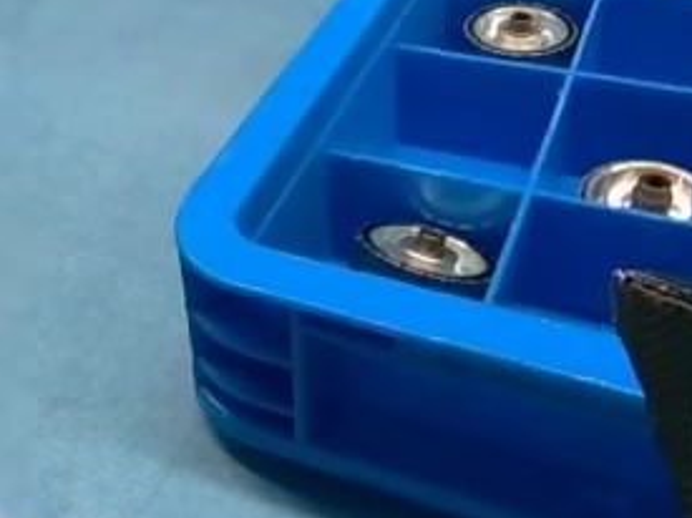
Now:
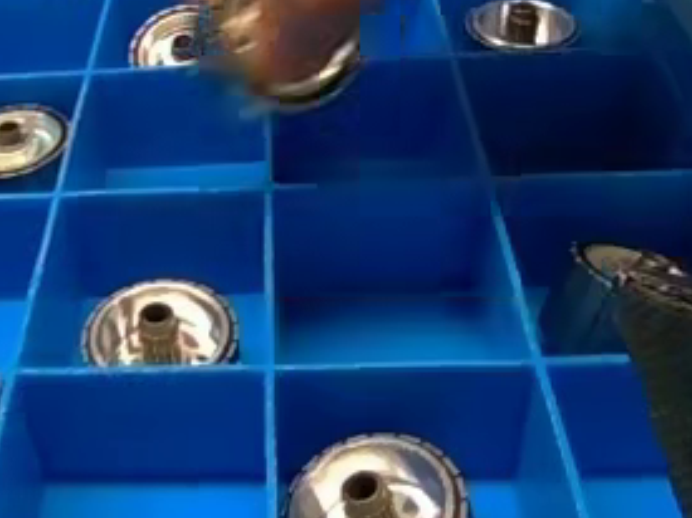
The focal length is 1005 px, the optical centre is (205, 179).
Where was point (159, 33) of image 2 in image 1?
out of view
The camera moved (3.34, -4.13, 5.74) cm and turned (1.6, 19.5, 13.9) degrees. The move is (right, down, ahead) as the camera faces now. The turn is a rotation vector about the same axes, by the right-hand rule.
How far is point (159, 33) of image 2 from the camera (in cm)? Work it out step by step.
Same point in image 1: out of view, so can't triangulate
Estimated depth ~ 34.7 cm
